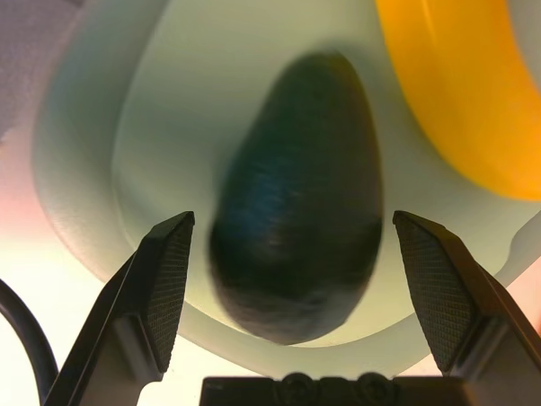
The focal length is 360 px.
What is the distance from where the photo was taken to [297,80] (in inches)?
4.83

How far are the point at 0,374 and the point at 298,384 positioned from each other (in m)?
0.196

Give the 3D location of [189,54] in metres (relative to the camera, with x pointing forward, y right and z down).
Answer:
(0.135, -0.031, -0.057)

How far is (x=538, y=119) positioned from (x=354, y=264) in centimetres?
8.6

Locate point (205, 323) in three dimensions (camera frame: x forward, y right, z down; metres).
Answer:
(0.176, -0.033, 0.061)

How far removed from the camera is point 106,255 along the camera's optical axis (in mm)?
162

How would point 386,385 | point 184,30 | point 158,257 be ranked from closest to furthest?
point 386,385
point 158,257
point 184,30

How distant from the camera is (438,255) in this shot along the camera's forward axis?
9.8cm

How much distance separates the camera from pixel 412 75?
0.413 ft

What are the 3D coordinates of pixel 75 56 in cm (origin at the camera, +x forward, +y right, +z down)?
(13.7, -7.7, -5.8)

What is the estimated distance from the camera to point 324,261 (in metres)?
0.115

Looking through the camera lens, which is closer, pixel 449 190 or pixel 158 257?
pixel 158 257

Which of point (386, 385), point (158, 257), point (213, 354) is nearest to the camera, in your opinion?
point (386, 385)

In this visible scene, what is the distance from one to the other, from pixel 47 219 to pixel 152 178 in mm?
53

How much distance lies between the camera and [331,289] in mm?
116

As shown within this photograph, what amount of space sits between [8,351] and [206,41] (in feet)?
0.594

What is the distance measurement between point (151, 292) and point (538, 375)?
0.270 ft

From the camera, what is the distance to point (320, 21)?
134 mm

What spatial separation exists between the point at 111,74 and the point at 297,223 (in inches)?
3.68

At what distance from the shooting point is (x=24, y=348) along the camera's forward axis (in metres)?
0.177

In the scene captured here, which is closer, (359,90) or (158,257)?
(158,257)

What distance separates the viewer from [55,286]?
167 mm

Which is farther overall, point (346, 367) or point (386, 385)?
point (346, 367)
